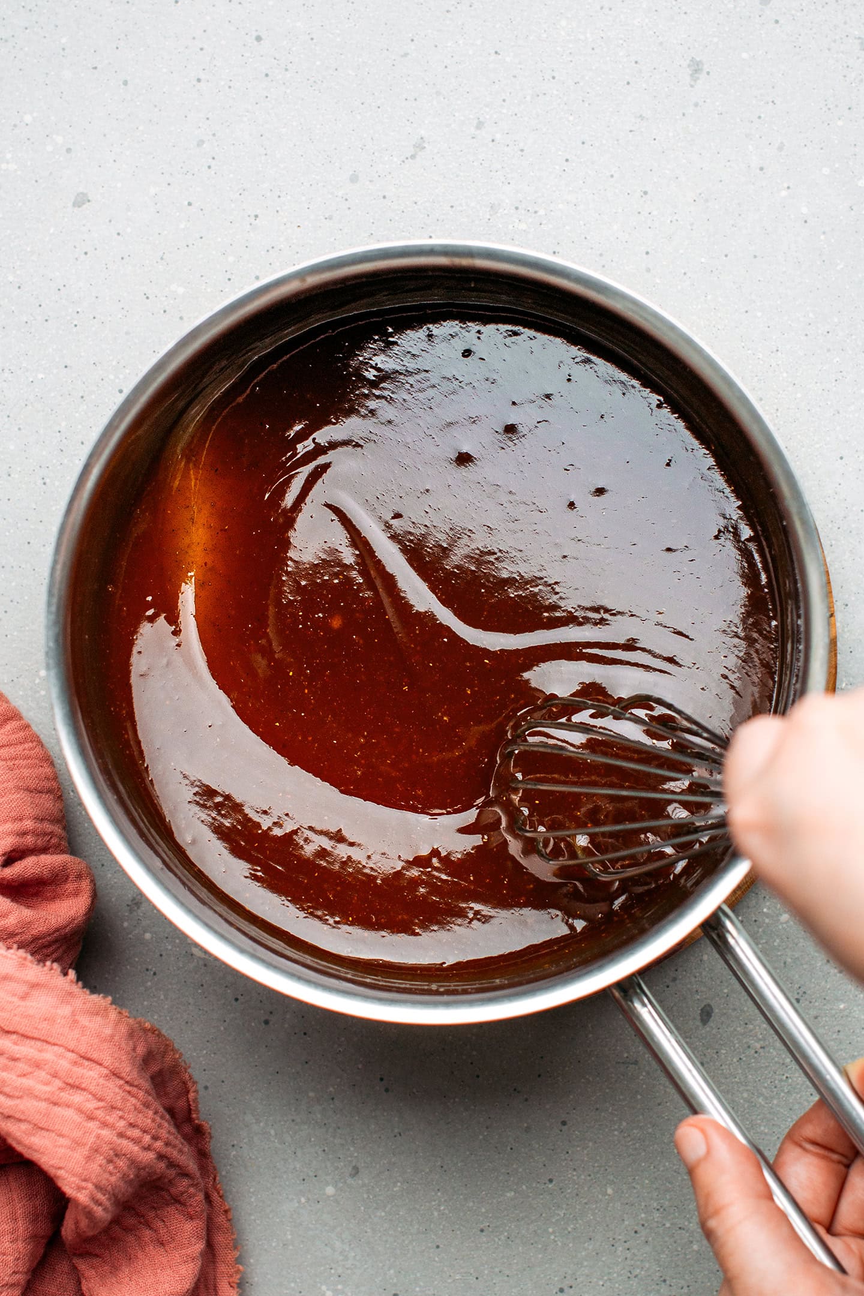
Question: How wide does the whisk measure? Give it in centimeters. Leave out the unit.
Answer: 6.0

Question: Measure the width of the saucepan rim from the image. Give it in centimeters. Leave out the unit.
Answer: 19.9

Question: What distance is the saucepan rim from the camera at? Give it in centimeters. Leave out the unit.
Answer: 34.8

Question: What is the depth value of the whisk? Give it in centimeters. Leave out the unit.
Answer: 35.1

Question: How distant is the saucepan rim at (189, 902) from the whisk at (612, 784)? Give it in centimeters. Leave out the unit.
Answer: 11.7

